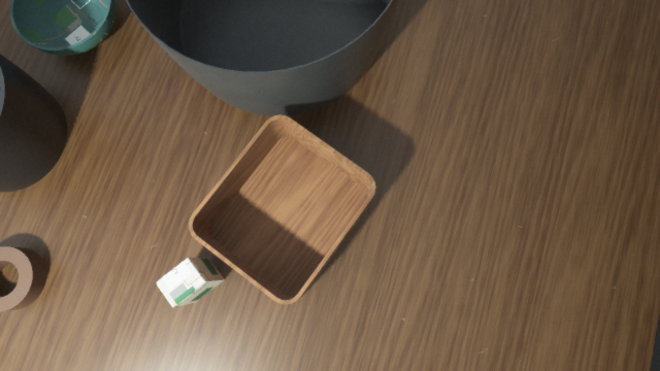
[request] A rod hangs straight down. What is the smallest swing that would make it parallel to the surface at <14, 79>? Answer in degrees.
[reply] approximately 1 degree
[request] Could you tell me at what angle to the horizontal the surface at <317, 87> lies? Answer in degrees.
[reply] approximately 86 degrees
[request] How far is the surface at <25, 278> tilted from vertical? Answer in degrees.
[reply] approximately 90 degrees
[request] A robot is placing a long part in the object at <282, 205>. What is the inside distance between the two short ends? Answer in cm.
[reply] approximately 12cm
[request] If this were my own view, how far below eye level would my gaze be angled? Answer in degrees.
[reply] approximately 79 degrees
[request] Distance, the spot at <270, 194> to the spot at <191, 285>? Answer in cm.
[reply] approximately 11cm
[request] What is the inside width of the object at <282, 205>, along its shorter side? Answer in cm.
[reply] approximately 10cm
